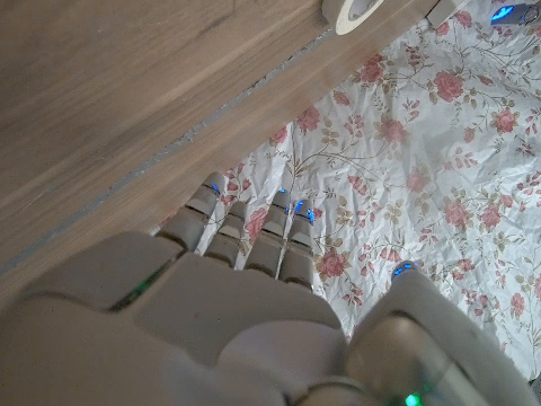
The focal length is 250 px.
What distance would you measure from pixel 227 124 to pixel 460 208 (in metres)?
0.580

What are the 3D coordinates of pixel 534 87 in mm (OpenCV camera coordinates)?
(759, -305, 707)

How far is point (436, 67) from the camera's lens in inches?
25.71

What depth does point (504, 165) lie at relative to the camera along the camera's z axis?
2.020 ft

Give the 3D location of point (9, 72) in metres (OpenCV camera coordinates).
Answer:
(-0.122, -0.056, 0.125)

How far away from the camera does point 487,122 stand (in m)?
0.626

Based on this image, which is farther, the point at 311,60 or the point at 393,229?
the point at 393,229

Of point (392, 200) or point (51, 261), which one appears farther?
point (392, 200)

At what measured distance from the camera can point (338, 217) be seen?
573 mm

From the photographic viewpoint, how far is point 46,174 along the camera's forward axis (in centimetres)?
19.3

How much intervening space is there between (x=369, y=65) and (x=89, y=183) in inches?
26.02

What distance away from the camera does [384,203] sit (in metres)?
0.587

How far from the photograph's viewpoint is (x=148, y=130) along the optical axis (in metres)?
0.235

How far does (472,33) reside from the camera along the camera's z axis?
72.0 centimetres

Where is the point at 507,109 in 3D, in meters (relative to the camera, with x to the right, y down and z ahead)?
(0.614, -0.221, 0.637)

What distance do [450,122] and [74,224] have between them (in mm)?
769

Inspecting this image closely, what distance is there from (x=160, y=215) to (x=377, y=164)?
0.484 m

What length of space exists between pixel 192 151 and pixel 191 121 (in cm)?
7.0

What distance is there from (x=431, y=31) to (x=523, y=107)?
0.308 metres

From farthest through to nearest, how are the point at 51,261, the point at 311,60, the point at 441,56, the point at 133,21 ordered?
the point at 441,56 > the point at 311,60 > the point at 51,261 > the point at 133,21

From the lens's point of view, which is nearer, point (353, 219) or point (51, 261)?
point (51, 261)

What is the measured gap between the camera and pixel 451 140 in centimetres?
61.0

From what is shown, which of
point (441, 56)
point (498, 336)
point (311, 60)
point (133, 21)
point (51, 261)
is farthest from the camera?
point (441, 56)
